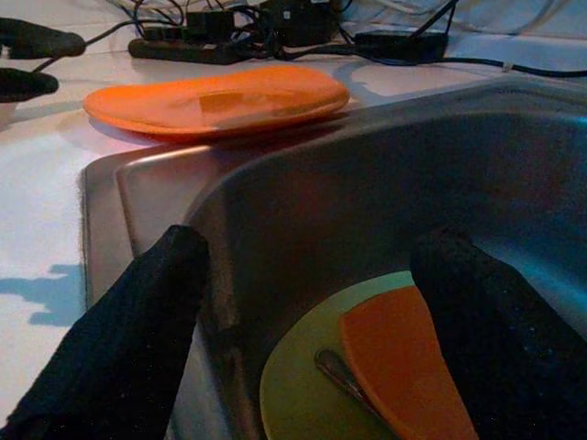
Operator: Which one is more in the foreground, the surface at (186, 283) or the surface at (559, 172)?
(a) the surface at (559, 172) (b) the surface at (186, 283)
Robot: (b) the surface at (186, 283)
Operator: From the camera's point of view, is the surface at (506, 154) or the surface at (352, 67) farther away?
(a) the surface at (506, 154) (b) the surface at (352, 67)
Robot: (b) the surface at (352, 67)
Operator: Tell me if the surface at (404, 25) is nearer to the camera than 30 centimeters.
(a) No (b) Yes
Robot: (a) No
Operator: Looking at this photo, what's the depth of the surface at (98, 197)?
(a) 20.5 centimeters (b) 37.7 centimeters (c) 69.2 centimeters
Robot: (a) 20.5 centimeters
